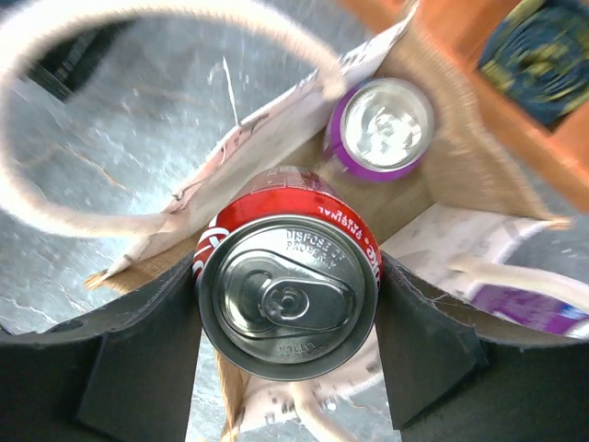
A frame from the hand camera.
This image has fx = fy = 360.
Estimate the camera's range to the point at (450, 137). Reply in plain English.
Maybe 20.8 centimetres.
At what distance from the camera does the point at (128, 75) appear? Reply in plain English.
Its depth is about 32.6 centimetres.
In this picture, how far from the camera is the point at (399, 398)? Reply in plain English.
10.6 centimetres or so.
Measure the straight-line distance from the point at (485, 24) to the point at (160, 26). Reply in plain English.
The distance is about 29.0 centimetres.
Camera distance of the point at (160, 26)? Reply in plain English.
Its depth is about 32.2 centimetres.
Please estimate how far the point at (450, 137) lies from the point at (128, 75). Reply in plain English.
About 28.3 centimetres, straight-line.
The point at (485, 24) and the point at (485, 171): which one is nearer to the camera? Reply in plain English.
The point at (485, 171) is nearer the lens.
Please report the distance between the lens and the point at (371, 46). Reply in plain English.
The depth is 17.1 centimetres.
